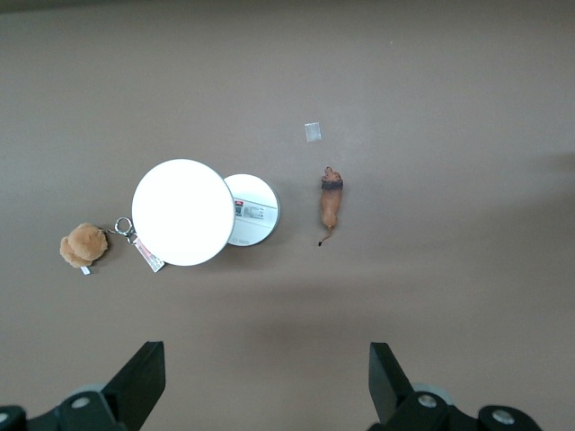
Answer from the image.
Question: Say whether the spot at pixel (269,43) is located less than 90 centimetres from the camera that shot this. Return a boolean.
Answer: True

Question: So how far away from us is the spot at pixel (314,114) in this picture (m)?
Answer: Roughly 0.583 metres.

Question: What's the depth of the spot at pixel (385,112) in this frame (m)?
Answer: Roughly 0.575 metres.

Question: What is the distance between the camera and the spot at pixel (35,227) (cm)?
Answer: Roughly 62.6 centimetres.

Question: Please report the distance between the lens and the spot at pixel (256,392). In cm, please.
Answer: Roughly 61.3 centimetres.

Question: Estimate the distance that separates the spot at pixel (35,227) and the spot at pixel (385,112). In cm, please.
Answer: Roughly 65.2 centimetres.

